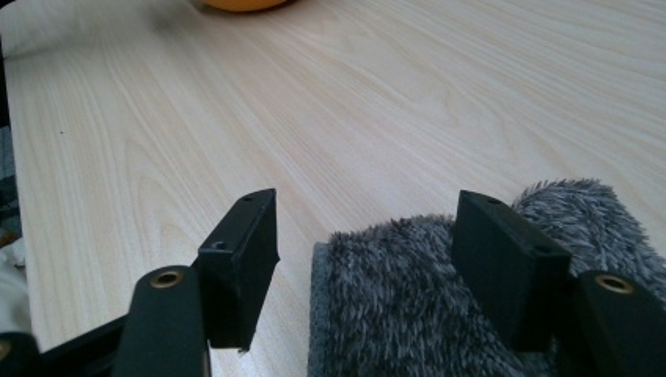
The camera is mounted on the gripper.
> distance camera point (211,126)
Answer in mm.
222
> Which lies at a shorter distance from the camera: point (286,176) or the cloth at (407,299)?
cloth at (407,299)
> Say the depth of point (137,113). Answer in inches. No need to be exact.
9
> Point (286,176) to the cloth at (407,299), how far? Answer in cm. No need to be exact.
10
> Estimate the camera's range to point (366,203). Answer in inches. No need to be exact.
7
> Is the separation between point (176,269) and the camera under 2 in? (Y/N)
N
